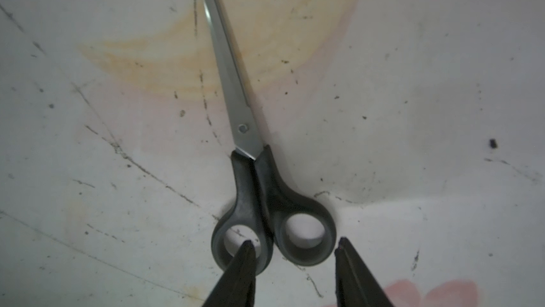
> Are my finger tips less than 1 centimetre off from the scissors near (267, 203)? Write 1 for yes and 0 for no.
0
